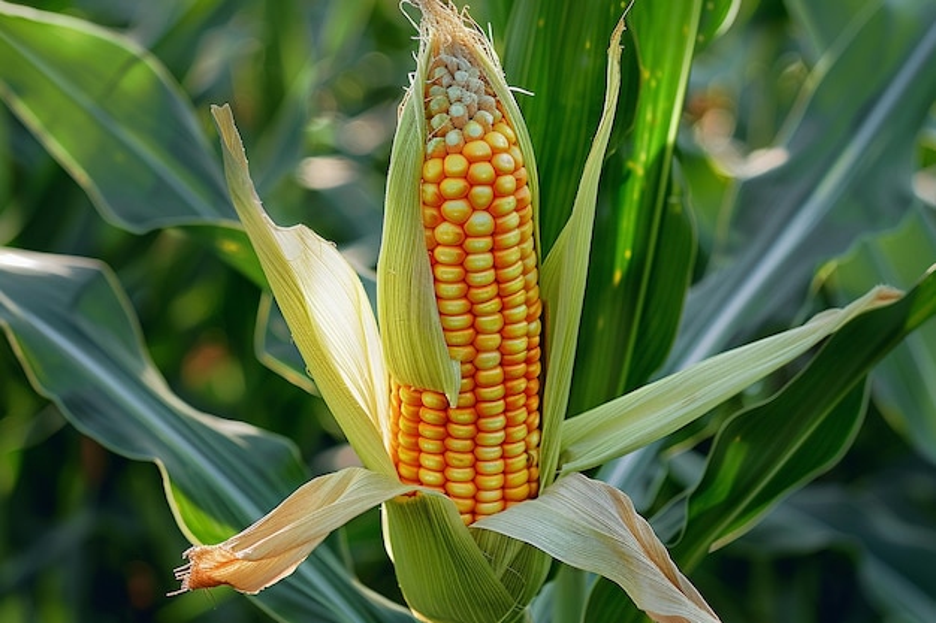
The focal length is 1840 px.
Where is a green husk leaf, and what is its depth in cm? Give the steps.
Pixel: (571, 274)
Endpoints: (545, 484), (621, 23)
Size in the image = sqrt((621 - 545)^2 + (484 - 23)^2) = 467 px
Real size: about 18.3 cm
Distance from the camera = focal length * real size / size in the image = 1840 * 18.3 / 467 = 72.1 cm
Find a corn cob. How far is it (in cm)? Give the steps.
Pixel: (476, 302)
Endpoints: (462, 47), (480, 517)
Size in the image = sqrt((480 - 462)^2 + (517 - 47)^2) = 470 px
Real size: about 17.7 cm
Distance from the camera = focal length * real size / size in the image = 1840 * 17.7 / 470 = 69.3 cm
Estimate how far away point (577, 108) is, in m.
0.827
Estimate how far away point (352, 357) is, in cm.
74.6
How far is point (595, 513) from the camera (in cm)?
68.9
